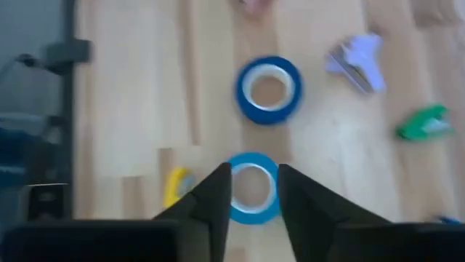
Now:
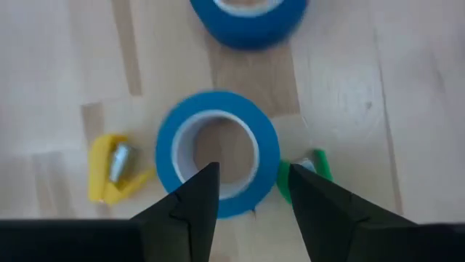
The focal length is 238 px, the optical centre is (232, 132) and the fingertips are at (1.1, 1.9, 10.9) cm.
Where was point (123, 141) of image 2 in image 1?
[186, 174]
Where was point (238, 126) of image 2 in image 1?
[261, 171]
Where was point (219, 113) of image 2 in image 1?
[251, 164]
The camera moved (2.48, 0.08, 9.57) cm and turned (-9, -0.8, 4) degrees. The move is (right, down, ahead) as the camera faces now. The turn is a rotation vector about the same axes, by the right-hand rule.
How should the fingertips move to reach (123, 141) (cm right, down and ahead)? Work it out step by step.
In image 1: (186, 174)
Lens distortion: small
Corrected for the turn = (186, 174) rotated by (9, 0.8, -4) degrees = (192, 139)
Shift in x = 192 - 123 = 69 px
Pixels from centre = 192 - 232 = -40 px
Depth = (focal length * move right - pixels from centre * move ahead) / shift = (238 * 2.48 - (-40) * 9.57) / 69 = (590.24 - (-382.8)) / 69 = 973.04 / 69 = 14.1 cm
Right of the camera = (x - centre x) * depth / focal length = (123 - 232) * 14.1 / 238 = -6.5 cm
Down from the camera = (y - centre y) * depth / focal length = (141 - 132) * 14.1 / 238 = 0.5 cm
Offset = (right, down, depth) - fingertips = (-6.5, 0.5, 14.1) - (1.1, 1.9, 10.9) = (-7.6, -1.4, 3.2) cm
Would the fingertips close on that exact spot? no
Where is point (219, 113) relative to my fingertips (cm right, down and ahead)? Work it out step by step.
In image 1: (251, 164)
Lens distortion: small
Corrected for the turn = (251, 164) rotated by (9, 0.8, -4) degrees = (255, 125)
Shift in x = 255 - 219 = 36 px
Pixels from centre = 255 - 232 = 23 px
Depth = (focal length * move right - pixels from centre * move ahead) / shift = (238 * 2.48 - 23 * 9.57) / 36 = (590.24 - 220.11) / 36 = 370.13 / 36 = 10.3 cm
Right of the camera = (x - centre x) * depth / focal length = (219 - 232) * 10.3 / 238 = -0.6 cm
Down from the camera = (y - centre y) * depth / focal length = (113 - 132) * 10.3 / 238 = -0.8 cm
Offset = (right, down, depth) - fingertips = (-0.6, -0.8, 10.3) - (1.1, 1.9, 10.9) = (-1.7, -2.7, -0.6) cm
Would the fingertips close on that exact spot? no
